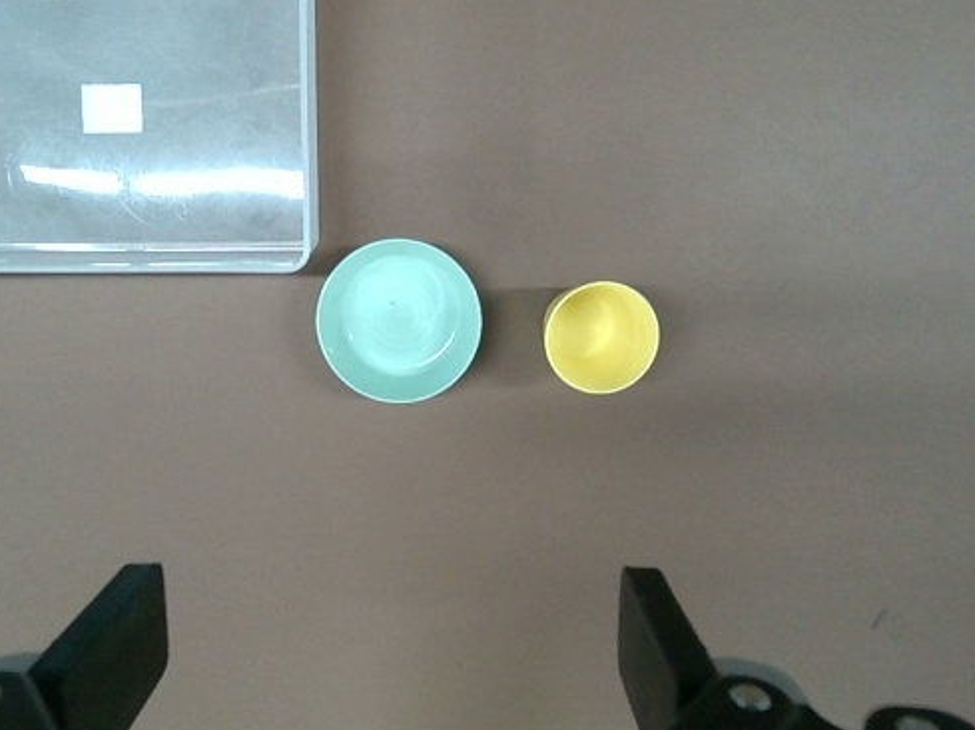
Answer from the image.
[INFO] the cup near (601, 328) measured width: 81 mm
